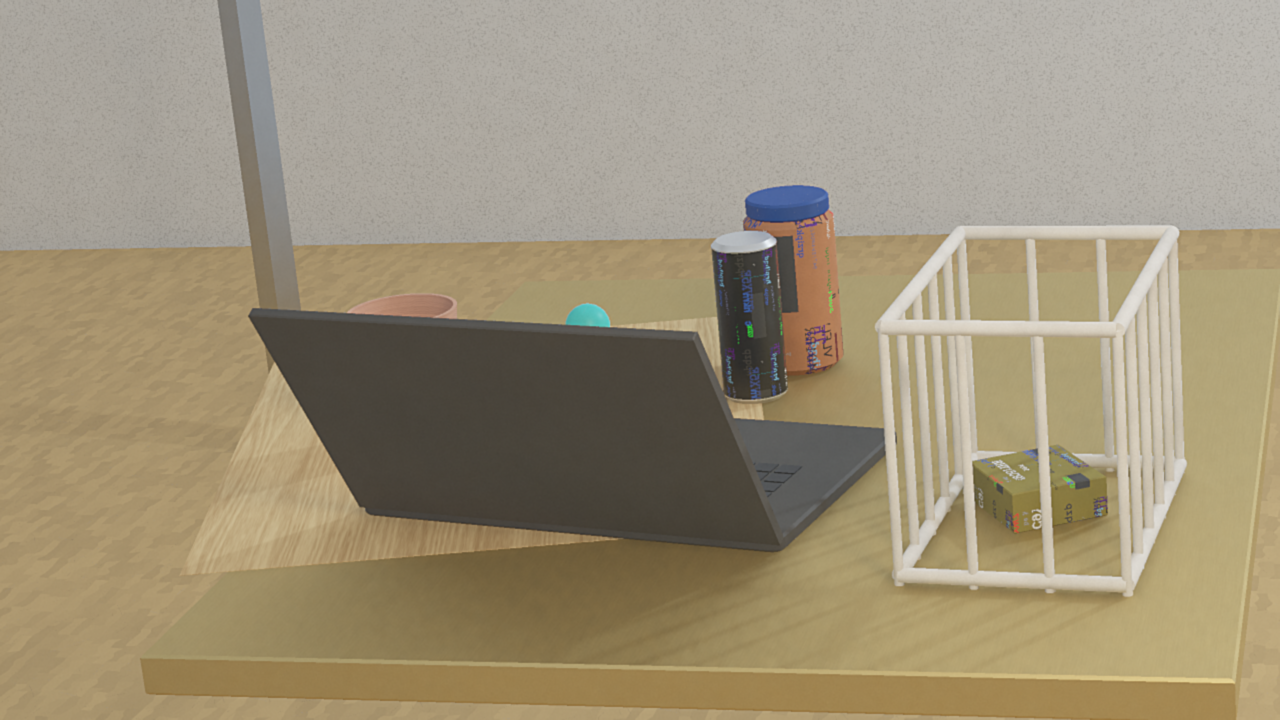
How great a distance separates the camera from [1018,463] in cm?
193.4

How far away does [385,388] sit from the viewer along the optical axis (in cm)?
190.3

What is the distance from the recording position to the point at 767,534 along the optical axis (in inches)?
74.00

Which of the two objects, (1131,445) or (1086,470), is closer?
(1131,445)

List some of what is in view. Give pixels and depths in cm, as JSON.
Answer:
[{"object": "laptop", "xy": [555, 429], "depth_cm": 187.0}, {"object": "jar", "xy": [803, 272], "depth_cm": 223.8}]

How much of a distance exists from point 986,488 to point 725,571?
0.202 m

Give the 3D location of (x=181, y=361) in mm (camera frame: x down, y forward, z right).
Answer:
(3, 4961, -840)

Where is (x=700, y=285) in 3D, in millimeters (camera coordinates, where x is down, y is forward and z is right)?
(-70, 2562, 57)

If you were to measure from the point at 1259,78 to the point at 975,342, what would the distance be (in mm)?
2934

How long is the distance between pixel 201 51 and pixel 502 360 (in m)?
3.940

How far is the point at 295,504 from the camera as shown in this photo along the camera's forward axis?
2.077 metres

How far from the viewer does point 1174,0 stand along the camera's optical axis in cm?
506.5

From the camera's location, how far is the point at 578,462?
189.1cm

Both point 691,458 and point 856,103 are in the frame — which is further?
point 856,103

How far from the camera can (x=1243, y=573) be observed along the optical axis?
1782 millimetres

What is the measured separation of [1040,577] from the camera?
5.836 ft

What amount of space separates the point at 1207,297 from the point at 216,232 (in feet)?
12.001

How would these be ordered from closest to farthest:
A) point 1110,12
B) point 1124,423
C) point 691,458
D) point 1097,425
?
point 1124,423
point 691,458
point 1097,425
point 1110,12
